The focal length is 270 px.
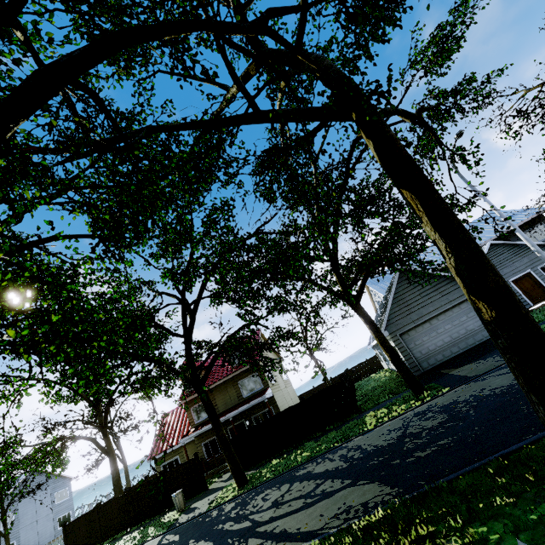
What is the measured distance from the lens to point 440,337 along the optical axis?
16.5 meters

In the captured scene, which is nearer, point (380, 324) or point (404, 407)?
point (404, 407)

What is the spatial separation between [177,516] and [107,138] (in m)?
18.5

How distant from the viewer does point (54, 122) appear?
6160 mm

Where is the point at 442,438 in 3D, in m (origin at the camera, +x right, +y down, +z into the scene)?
(4.79, 4.69, 7.68)

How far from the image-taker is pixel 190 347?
16719mm

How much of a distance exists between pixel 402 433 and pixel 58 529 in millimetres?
51946

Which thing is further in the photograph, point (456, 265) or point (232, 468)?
point (232, 468)

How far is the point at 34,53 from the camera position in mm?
5727

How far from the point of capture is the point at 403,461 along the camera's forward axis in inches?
297

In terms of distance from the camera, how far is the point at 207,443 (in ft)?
76.2

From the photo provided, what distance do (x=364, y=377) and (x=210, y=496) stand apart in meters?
25.4

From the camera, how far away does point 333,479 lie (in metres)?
8.85

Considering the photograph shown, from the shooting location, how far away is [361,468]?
28.1ft

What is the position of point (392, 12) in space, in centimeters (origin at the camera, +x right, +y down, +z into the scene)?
(242, -526, 551)

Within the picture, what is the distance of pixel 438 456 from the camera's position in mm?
6859

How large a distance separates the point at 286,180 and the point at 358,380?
93.1ft

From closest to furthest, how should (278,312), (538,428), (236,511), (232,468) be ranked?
1. (538,428)
2. (236,511)
3. (232,468)
4. (278,312)

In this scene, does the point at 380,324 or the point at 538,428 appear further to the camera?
the point at 380,324

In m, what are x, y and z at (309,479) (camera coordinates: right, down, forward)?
(1.38, 7.67, 10.12)

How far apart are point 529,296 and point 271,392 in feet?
68.5

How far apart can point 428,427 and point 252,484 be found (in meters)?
9.29

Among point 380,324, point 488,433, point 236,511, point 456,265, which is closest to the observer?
point 456,265
